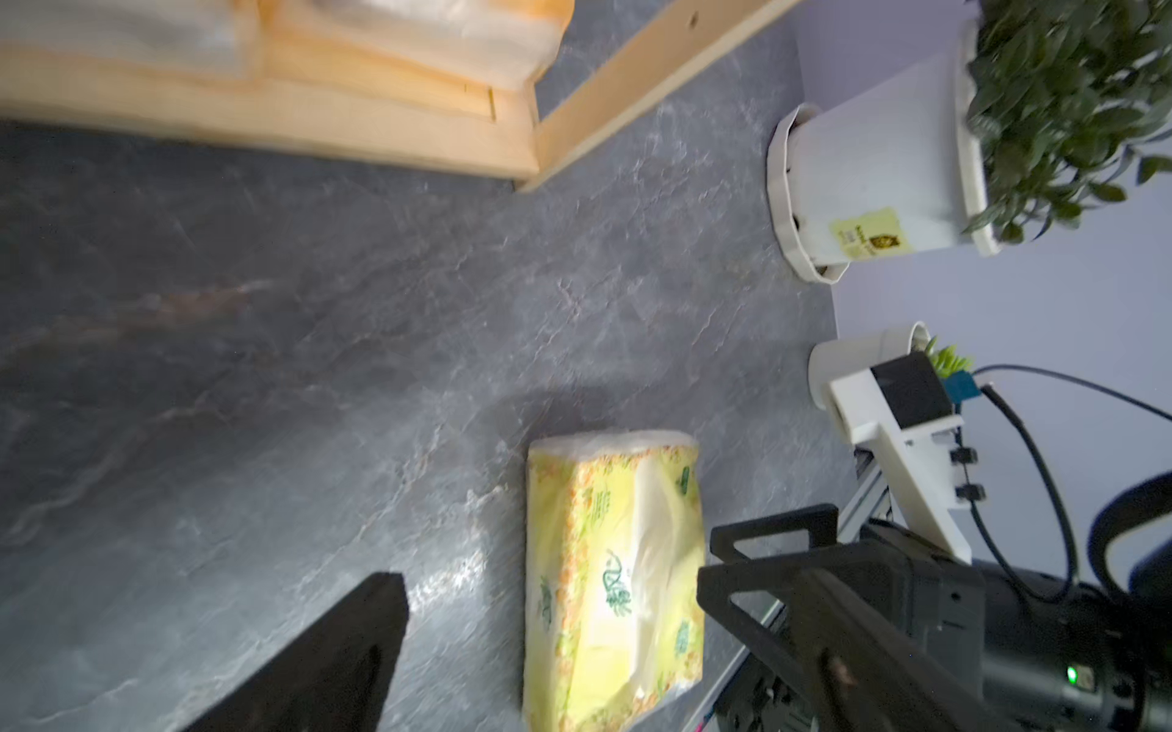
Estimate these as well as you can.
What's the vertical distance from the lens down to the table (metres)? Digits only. 0.186
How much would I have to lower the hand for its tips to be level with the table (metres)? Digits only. 0.110
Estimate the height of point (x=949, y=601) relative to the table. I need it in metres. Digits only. 0.149
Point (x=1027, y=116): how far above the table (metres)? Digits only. 0.165
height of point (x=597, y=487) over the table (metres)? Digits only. 0.044
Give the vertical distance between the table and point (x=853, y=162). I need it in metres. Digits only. 0.068
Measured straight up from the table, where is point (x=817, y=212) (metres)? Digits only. 0.034
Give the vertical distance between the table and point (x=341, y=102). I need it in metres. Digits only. 0.023
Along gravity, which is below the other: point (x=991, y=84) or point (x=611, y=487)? point (x=611, y=487)
